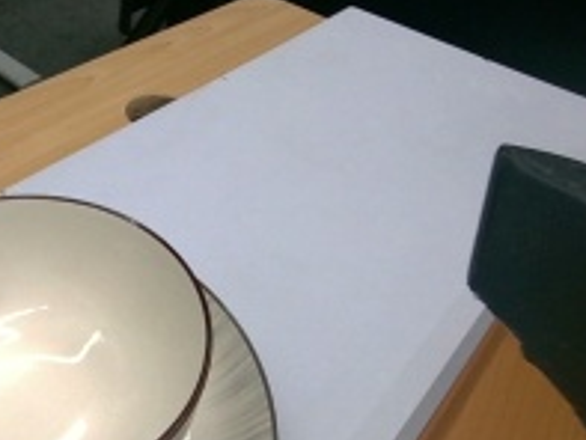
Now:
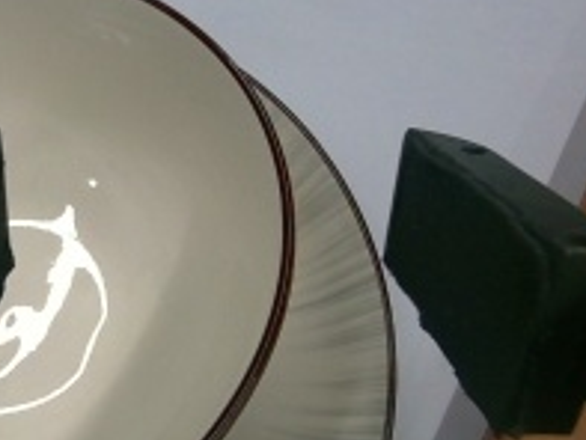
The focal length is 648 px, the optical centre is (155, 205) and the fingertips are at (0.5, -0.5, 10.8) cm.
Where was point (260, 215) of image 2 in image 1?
[193, 360]
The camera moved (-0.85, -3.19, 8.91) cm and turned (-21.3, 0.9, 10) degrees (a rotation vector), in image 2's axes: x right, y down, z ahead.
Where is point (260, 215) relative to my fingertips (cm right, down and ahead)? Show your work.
In image 1: (193, 360)
Lens distortion: small
Without the rotation = (193, 360) rotated by (21.3, -0.9, -10) degrees = (187, 109)
Shift in y = 109 - 215 = -106 px
Pixels from centre = 109 - 205 = -96 px
Depth = (focal length × move down - pixels from centre × move ahead) / shift = (648 × (-3.19) - (-96) × 8.91) / (-106) = (-2067.12 - (-855.36)) / (-106) = -1211.76 / (-106) = 11.4 cm
Right of the camera = (x - centre x) × depth / focal length = (260 - 155) × 11.4 / 648 = 1.8 cm
Down from the camera = (y - centre y) × depth / focal length = (215 - 205) × 11.4 / 648 = 0.2 cm
Offset = (right, down, depth) - fingertips = (1.8, 0.2, 11.4) - (0.5, -0.5, 10.8) = (1.3, 0.7, 0.6) cm
If I closed now, would that point be between the fingertips? maybe
